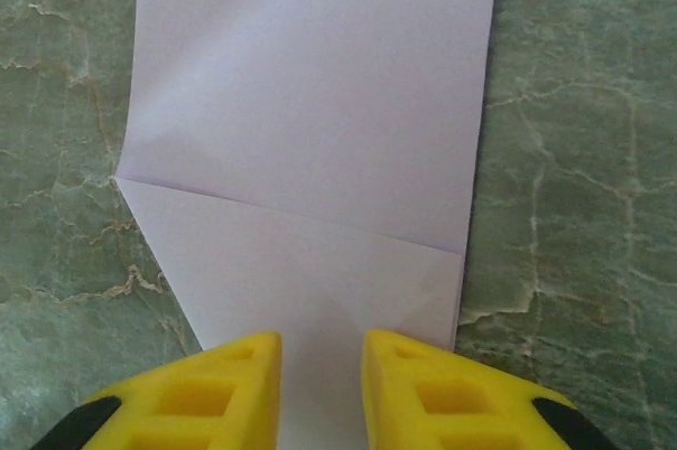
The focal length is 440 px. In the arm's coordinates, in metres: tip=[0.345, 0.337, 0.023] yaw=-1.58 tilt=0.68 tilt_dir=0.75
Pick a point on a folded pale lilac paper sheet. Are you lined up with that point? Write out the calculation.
Folded pale lilac paper sheet: at (320, 90)
Where the gripper would land if it went straight down: (336, 344)
Offset right in the image ~ -0.005 m
Offset up in the image ~ 0.057 m
Image right, in the arm's axes = (cos(yaw), sin(yaw)) = (cos(-1.58), sin(-1.58)) = (-0.009, -1.000)
Image up, in the arm's axes = (-sin(yaw), cos(yaw)) = (1.000, -0.009)
Move = offset right * image right + offset up * image up = -0.005 * (-0.009, -1.000) + 0.057 * (1.000, -0.009) = (0.057, 0.004) m
New position = tip + move = (0.345, 0.337) + (0.057, 0.004) = (0.402, 0.341) m
Distance to move = sqrt(0.057**2 + 0.004**2) = 0.057 m
Lined up (within 0.02 m)? 0.057 >= 0.02, so no
